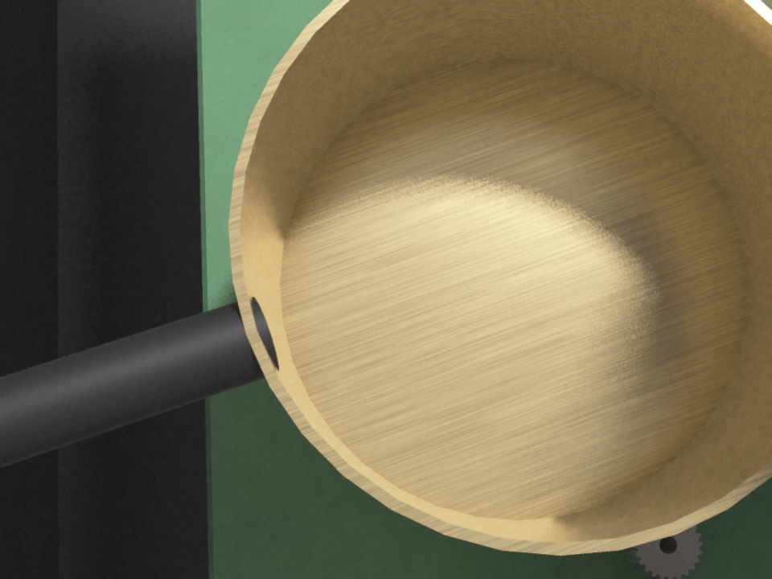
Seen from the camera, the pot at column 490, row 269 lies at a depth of 396 mm.
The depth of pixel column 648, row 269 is 397 mm.
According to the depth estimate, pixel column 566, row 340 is 393 mm from the camera.
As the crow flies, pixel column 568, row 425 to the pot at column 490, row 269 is 58 mm.
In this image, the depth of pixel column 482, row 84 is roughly 407 mm.
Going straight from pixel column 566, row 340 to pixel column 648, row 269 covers 37 mm.
